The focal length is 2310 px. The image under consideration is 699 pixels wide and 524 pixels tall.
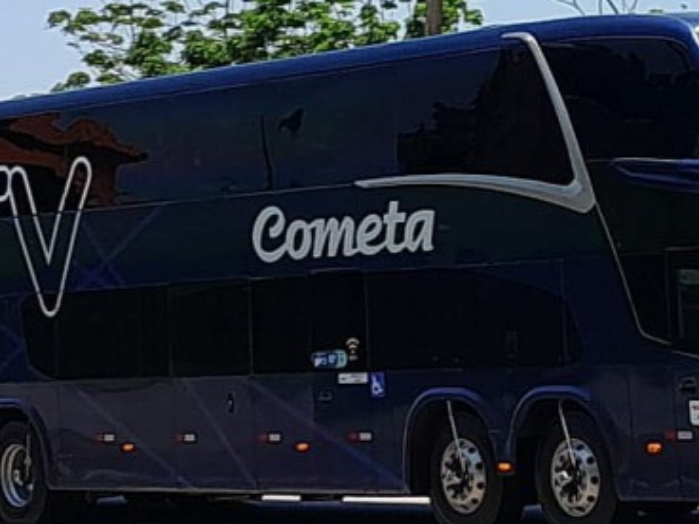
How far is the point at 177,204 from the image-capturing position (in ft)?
69.9

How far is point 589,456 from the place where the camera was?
17967 millimetres

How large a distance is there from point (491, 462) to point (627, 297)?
198cm

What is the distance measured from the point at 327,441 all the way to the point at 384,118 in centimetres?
285

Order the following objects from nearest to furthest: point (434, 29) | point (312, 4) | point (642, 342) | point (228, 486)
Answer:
point (642, 342), point (228, 486), point (434, 29), point (312, 4)

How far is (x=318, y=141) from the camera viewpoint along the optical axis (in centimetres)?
1999

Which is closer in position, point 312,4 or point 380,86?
point 380,86

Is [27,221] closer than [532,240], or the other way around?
[532,240]

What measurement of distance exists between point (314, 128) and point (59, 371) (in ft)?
14.3

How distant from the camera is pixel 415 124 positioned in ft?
63.0

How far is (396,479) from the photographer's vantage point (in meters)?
19.4

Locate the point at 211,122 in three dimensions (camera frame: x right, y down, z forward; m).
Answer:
(-1.25, -1.27, 21.03)

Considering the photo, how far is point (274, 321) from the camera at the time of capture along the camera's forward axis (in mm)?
20432

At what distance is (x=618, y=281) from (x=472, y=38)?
2.57m

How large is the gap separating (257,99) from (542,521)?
15.0 feet

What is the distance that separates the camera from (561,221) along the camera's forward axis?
59.2 ft

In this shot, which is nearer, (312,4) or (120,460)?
(120,460)

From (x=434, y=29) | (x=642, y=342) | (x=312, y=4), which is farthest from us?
(x=312, y=4)

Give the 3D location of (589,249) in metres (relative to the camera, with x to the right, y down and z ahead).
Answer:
(1.86, -0.10, 17.81)

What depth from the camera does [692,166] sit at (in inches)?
671

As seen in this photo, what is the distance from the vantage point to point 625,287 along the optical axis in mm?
17572

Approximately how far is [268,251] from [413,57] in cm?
233

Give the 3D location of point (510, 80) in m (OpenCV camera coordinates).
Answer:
(1.29, -1.46, 18.47)
